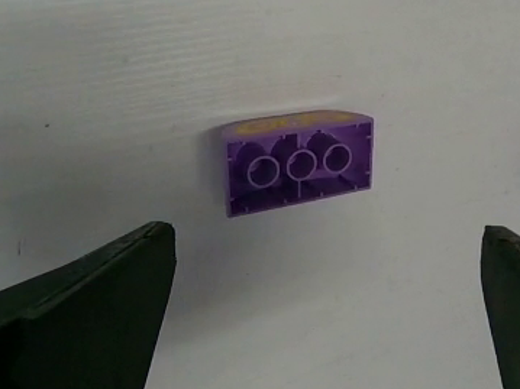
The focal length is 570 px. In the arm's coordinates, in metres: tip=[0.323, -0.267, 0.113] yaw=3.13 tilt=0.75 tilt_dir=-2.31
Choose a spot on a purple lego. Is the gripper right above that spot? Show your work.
Purple lego: pixel (303, 156)
Where the gripper would land: (226, 160)
Offset right in the picture ~ 0.031 m
Offset up in the picture ~ -0.004 m
Picture right, in the arm's axes = (cos(yaw), sin(yaw)) = (cos(3.13), sin(3.13)) = (-1.000, 0.012)
Picture up, in the arm's axes = (-sin(yaw), cos(yaw)) = (-0.012, -1.000)
Move = offset right * picture right + offset up * picture up = 0.031 * (-1.000, 0.012) + (-0.004) * (-0.012, -1.000) = (-0.031, 0.004) m
Target = tip + move = (0.323, -0.267) + (-0.031, 0.004) = (0.292, -0.263) m
Distance to move = sqrt((-0.031)**2 + 0.004**2) = 0.031 m
Lined up (within 0.02 m)? 0.031 >= 0.02, so no
